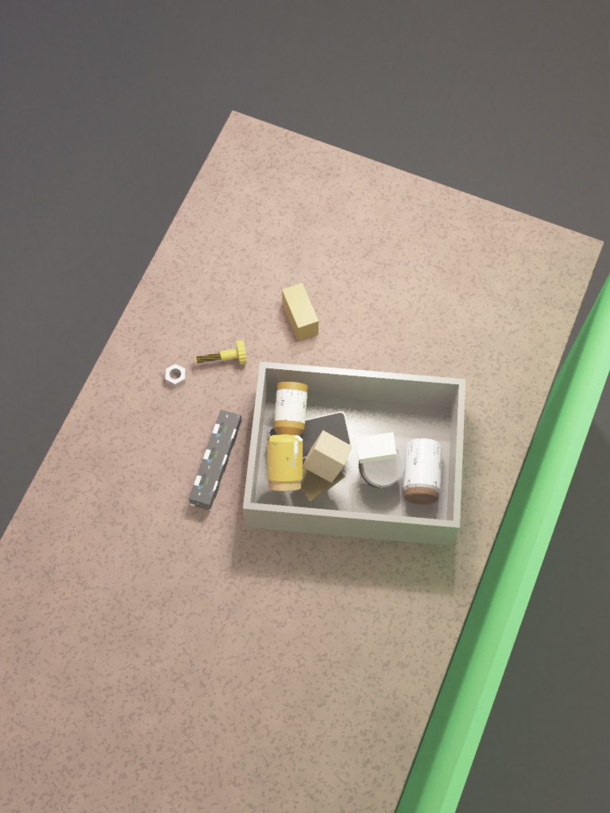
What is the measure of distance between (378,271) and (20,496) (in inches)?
46.29

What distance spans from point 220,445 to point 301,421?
175mm

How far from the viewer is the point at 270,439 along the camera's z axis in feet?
7.093

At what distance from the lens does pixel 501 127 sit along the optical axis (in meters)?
3.482

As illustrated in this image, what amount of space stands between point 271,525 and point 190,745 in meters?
0.429

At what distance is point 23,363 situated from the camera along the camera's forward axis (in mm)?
3169

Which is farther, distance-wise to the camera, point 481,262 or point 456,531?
point 481,262

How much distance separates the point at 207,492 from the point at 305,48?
1868mm

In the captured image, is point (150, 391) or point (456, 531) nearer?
point (456, 531)

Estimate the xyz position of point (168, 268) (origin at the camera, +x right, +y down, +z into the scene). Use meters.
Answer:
(-0.290, -0.293, 2.470)

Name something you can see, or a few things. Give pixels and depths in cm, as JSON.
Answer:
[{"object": "box", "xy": [327, 456], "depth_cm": 214.2}, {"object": "bolt", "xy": [225, 355], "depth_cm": 235.6}]

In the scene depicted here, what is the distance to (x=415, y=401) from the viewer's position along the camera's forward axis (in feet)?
7.656

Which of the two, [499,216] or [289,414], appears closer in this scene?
[289,414]

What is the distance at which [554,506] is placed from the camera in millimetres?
1860

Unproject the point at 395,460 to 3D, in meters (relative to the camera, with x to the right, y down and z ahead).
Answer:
(0.175, 0.104, 2.227)

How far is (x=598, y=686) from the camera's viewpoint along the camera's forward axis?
2.844 m

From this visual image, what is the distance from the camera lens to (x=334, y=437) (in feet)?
7.115

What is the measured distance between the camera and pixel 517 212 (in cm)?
253.1
